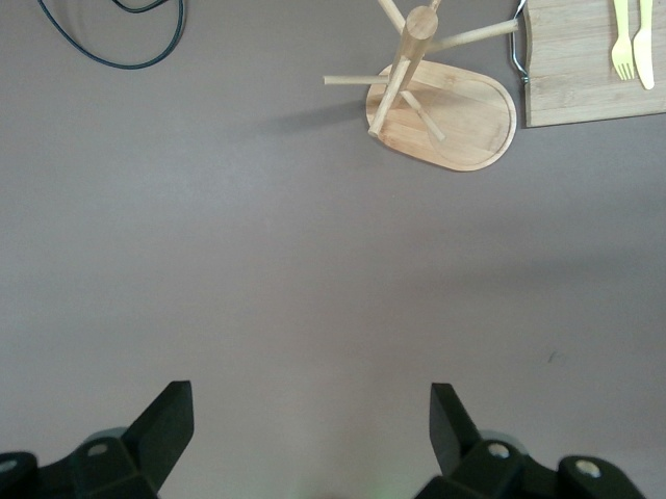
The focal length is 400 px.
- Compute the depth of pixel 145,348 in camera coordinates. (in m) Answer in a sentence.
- From the viewpoint of this photo, pixel 145,348 is 0.671 m away.
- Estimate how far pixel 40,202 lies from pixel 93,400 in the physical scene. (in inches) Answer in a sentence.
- The 3D distance between pixel 93,400 and pixel 40,202 comes to 13.6 in.
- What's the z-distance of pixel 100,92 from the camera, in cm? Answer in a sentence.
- From the viewpoint of this photo, pixel 100,92 is 60.9 cm away.
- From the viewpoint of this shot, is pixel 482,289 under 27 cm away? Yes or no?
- No.
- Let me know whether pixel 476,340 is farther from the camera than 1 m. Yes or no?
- No.
